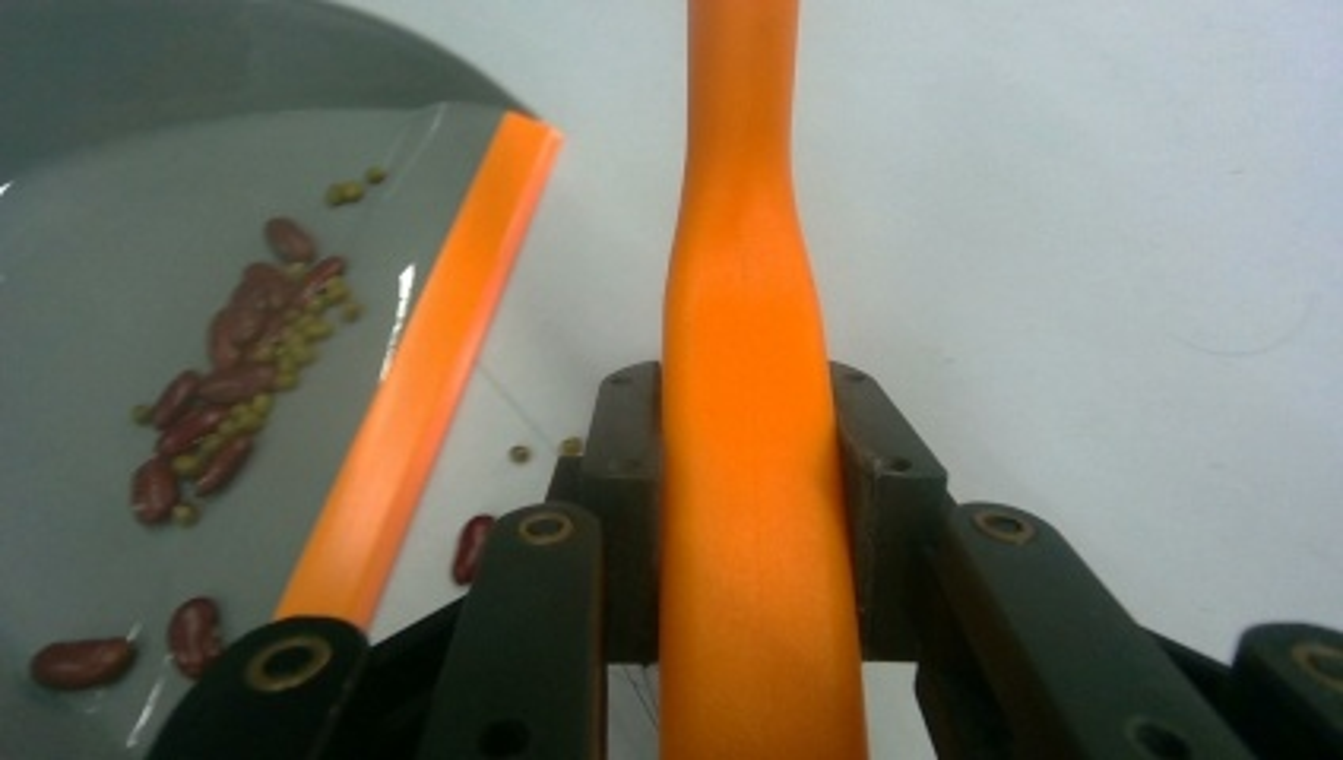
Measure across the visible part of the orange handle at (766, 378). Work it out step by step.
Actual size ≈ 2.2 cm
Opposite edges: (666, 382), (828, 376)
Apparent size = sqrt((828 - 666)^2 + (382 - 376)^2) = 162 px
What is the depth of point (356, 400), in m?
0.17
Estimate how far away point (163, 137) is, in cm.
20.1
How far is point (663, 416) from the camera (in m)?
0.09
